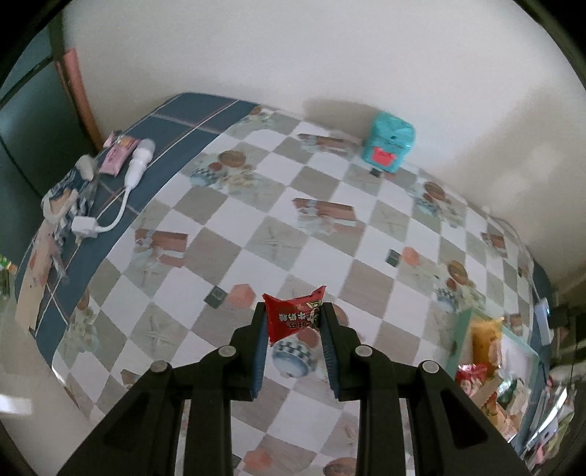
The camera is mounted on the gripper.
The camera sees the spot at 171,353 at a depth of 0.217 m.
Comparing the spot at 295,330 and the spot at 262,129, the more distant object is the spot at 262,129.
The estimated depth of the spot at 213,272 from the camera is 0.268 m.
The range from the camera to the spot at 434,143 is 0.348 m.
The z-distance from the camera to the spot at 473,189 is 0.367 m.
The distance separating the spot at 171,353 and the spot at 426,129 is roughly 0.552 m.
